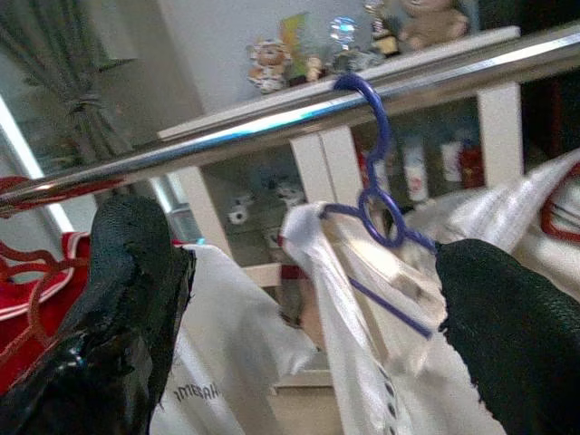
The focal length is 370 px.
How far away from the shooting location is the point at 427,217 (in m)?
0.301

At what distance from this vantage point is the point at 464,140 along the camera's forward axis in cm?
80.7

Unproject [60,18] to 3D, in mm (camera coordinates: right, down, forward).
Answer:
(-700, -594, 1110)

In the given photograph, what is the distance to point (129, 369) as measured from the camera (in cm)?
6.2

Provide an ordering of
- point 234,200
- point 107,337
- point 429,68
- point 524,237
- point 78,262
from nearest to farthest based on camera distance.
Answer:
point 107,337
point 429,68
point 524,237
point 78,262
point 234,200

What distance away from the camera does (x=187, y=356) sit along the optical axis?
425 millimetres

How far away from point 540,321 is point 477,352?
23mm

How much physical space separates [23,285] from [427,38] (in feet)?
3.133

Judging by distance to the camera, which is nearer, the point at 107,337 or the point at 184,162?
the point at 107,337

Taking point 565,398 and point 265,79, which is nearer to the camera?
point 565,398

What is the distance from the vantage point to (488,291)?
8.2 centimetres

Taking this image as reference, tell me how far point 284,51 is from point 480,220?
0.901 meters

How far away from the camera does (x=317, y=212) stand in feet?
1.017

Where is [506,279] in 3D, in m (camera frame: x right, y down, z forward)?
(0.045, 0.014, 0.077)

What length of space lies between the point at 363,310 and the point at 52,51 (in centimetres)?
131.6

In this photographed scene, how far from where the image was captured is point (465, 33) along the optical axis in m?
0.882

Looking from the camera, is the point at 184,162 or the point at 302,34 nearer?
the point at 184,162

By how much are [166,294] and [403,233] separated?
18.9 cm

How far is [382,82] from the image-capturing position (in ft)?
0.643

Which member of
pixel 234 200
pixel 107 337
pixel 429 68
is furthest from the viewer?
pixel 234 200

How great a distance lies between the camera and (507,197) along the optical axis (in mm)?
226

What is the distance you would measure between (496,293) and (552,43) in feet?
0.526

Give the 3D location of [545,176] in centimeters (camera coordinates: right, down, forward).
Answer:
(14.8, -2.2, 21.1)
